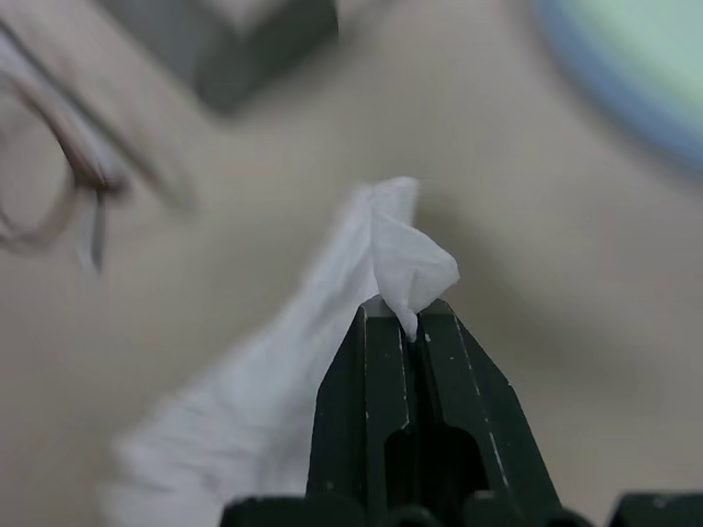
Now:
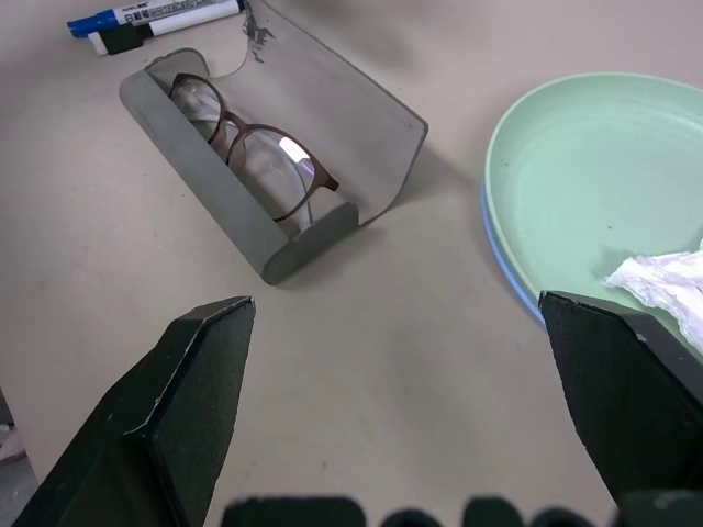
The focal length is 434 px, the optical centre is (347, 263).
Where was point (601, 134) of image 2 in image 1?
out of view
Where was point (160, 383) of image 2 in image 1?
on the gripper
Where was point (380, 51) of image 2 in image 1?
out of view
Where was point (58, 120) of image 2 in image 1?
out of view
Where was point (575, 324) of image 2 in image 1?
on the gripper
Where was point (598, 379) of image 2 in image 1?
on the gripper
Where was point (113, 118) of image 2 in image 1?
out of view
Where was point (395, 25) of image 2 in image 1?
out of view
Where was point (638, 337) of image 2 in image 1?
on the gripper
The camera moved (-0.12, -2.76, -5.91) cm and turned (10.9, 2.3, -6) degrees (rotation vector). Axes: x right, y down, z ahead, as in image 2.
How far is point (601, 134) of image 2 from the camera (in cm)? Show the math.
In image 1: out of view, so can't triangulate
Estimated depth ≈ 26.5 cm
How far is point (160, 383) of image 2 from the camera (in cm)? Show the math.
In image 1: it moves with the camera, so can't triangulate
Estimated depth ≈ 6.4 cm
